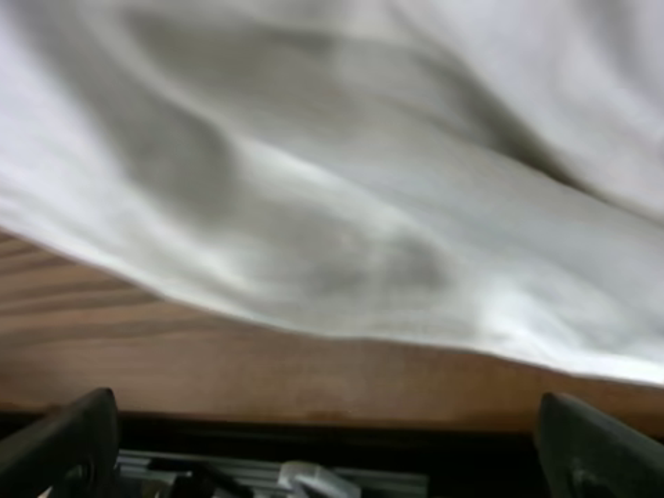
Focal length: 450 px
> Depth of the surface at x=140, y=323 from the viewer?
0.171 meters.
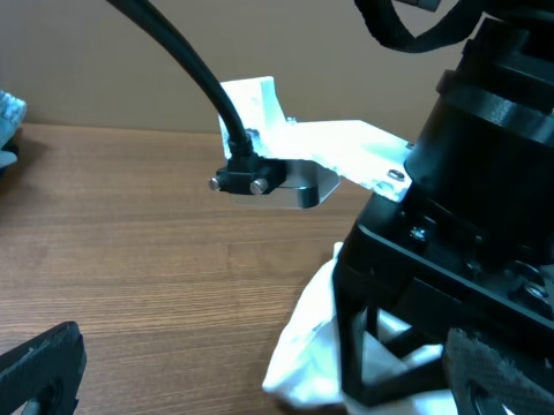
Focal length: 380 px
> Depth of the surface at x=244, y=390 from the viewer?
0.252 meters.
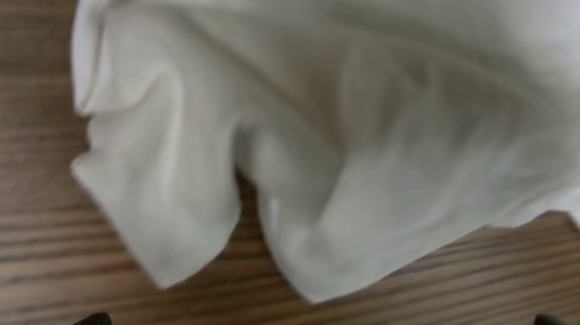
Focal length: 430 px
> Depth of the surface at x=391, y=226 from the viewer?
0.133 meters.
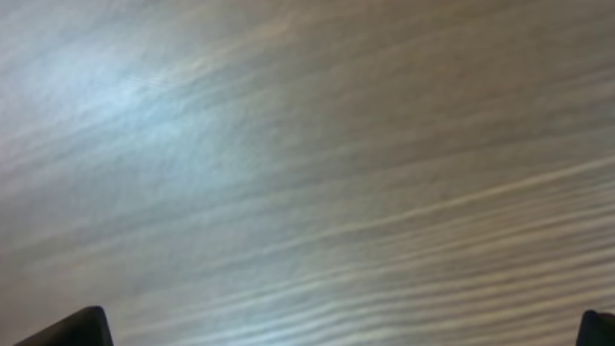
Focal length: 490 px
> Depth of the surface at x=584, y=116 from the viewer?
0.242 meters.
